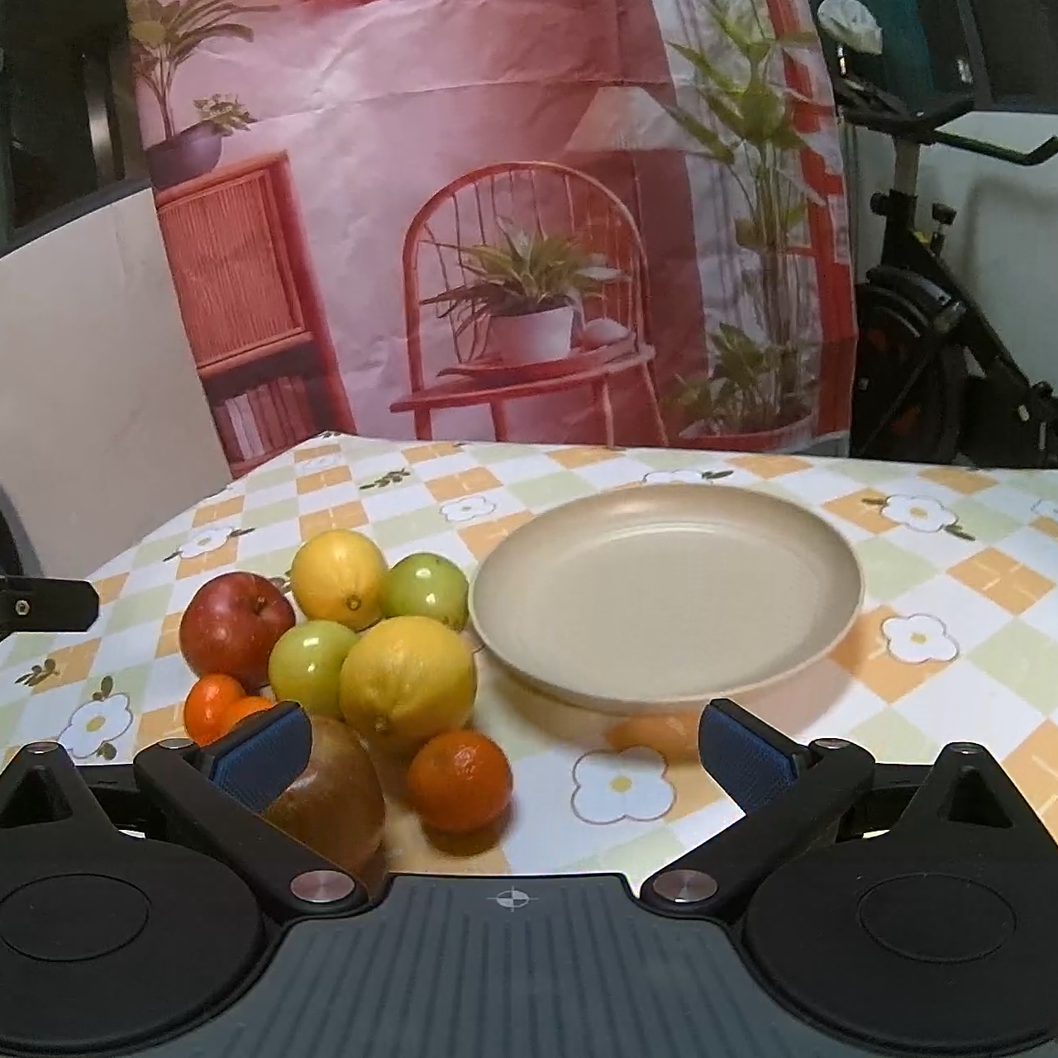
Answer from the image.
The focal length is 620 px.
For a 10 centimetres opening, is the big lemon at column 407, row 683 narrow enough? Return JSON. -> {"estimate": true}
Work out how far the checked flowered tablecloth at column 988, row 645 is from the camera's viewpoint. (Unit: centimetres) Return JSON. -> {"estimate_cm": 22.8}
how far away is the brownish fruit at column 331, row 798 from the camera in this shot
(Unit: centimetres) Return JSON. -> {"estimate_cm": 17.6}
